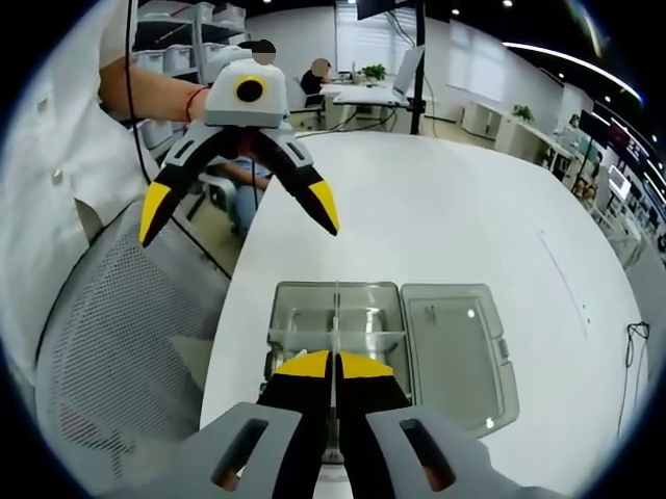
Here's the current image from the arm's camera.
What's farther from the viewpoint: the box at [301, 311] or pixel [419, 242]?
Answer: pixel [419, 242]
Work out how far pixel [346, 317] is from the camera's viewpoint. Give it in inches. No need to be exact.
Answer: about 9 inches
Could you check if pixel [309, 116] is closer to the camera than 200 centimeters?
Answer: no
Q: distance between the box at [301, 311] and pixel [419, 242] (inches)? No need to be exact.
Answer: about 8 inches
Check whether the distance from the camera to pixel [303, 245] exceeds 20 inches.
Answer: no
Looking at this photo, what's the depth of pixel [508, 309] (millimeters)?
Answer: about 219 millimeters
